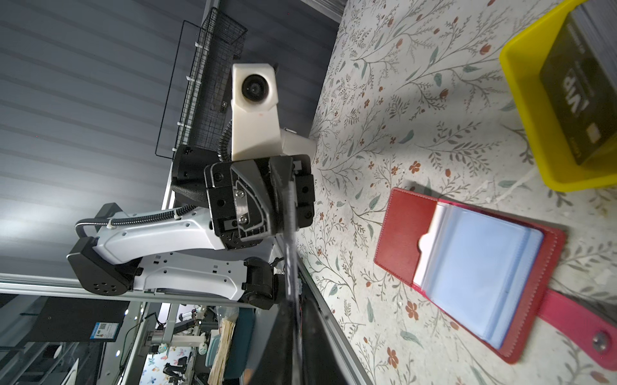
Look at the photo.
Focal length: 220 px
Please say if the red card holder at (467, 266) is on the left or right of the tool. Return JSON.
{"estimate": "right"}
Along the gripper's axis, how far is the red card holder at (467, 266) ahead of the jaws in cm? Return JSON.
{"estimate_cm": 9.2}
